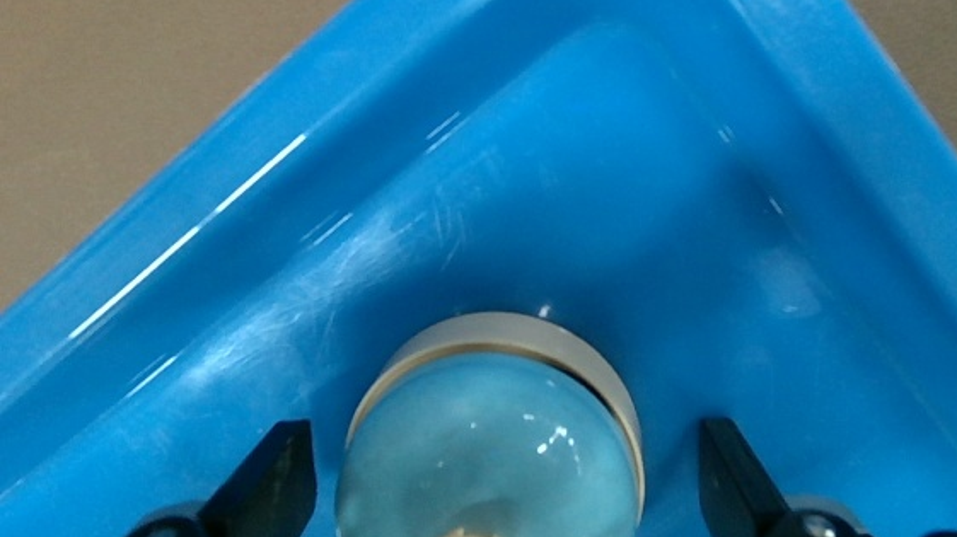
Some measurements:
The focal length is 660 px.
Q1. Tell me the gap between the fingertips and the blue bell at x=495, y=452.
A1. 6 centimetres, roughly.

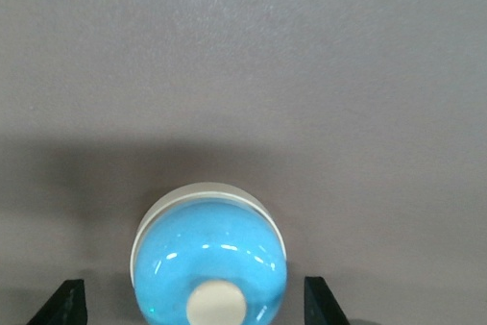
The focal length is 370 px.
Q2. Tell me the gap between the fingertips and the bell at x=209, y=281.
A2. 5 centimetres, roughly.

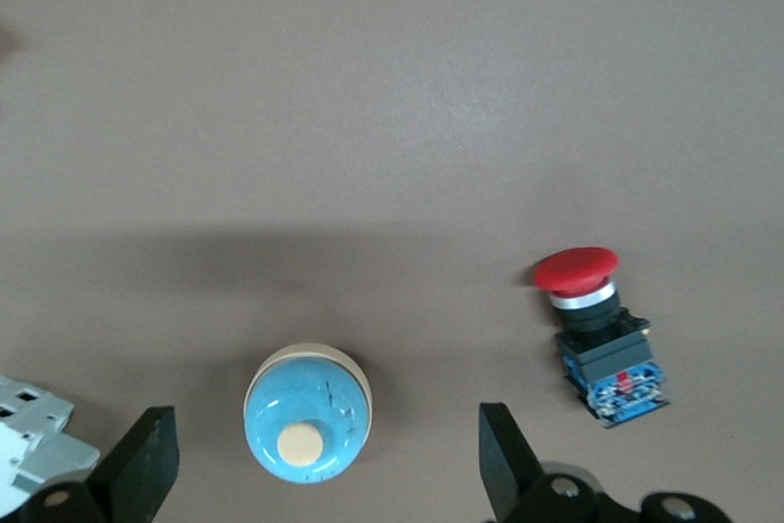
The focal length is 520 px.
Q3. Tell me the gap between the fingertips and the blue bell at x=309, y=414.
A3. 7 centimetres, roughly.

